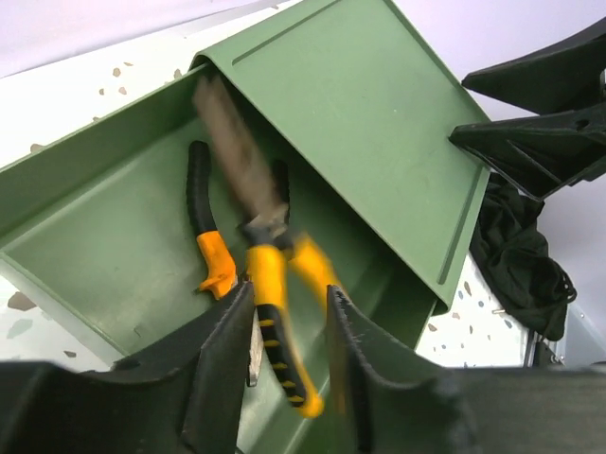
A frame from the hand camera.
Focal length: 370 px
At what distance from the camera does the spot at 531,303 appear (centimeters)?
62.2 centimeters
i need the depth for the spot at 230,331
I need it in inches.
4.1 inches
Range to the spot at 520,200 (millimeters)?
697 millimeters
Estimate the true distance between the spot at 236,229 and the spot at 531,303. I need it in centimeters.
59.3 centimeters
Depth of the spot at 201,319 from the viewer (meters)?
0.103 meters
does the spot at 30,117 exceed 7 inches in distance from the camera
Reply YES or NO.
YES
